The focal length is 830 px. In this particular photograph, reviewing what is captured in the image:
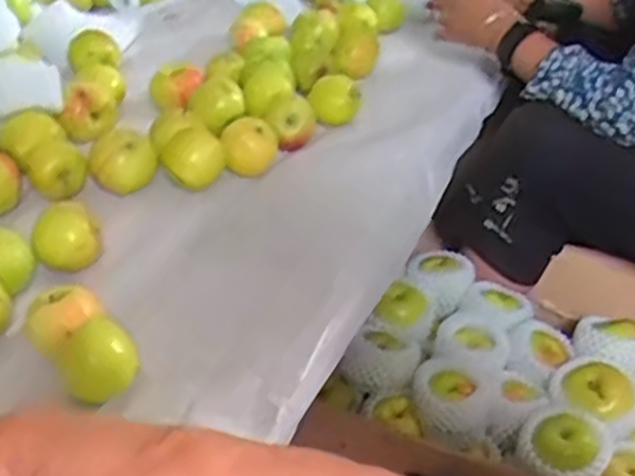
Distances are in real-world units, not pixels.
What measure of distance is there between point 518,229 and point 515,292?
0.274ft

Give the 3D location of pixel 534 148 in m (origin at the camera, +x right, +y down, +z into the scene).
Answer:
(0.246, -0.101, 0.943)

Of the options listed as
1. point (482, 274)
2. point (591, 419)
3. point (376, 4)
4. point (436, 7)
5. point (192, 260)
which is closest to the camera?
point (591, 419)

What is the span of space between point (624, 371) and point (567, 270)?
0.21 m

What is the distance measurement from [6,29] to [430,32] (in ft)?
1.79

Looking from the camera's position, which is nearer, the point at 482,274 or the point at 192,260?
the point at 192,260

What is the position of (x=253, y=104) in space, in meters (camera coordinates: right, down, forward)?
(-0.073, -0.154, 0.964)

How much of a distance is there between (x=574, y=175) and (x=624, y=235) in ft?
0.36

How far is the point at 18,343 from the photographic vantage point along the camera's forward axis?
69.5 cm

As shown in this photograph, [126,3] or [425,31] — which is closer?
[425,31]

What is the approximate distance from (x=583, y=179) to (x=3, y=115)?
2.107 ft

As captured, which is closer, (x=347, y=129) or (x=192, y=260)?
(x=192, y=260)

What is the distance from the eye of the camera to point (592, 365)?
83.6 centimetres

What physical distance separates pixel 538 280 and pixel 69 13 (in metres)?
0.71

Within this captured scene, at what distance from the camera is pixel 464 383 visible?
830 millimetres

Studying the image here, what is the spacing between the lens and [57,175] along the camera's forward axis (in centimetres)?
84.2

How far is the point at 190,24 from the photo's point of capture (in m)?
1.37

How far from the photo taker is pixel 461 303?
36.42 inches

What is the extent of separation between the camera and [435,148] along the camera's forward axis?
0.95m

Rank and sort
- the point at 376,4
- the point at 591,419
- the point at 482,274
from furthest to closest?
1. the point at 376,4
2. the point at 482,274
3. the point at 591,419

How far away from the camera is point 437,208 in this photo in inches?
38.19

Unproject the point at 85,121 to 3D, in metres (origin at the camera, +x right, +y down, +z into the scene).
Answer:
(-0.258, -0.130, 0.927)

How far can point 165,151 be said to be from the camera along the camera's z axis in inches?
33.78
